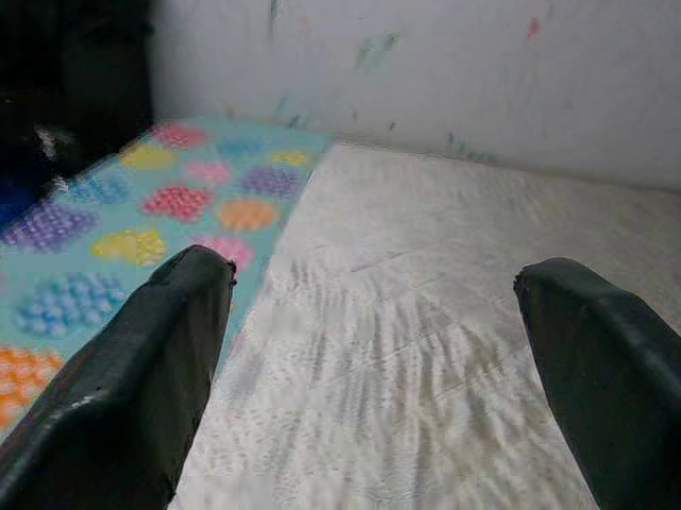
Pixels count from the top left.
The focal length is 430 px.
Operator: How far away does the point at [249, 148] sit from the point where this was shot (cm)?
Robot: 125.2 centimeters
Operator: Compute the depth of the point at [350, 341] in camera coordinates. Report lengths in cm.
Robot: 65.4 centimeters
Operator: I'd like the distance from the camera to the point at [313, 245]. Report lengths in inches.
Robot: 34.3 inches
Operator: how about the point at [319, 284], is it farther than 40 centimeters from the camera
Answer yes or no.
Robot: Yes
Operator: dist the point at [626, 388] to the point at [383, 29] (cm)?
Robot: 138.3 centimeters
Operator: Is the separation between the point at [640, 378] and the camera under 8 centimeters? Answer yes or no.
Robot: Yes
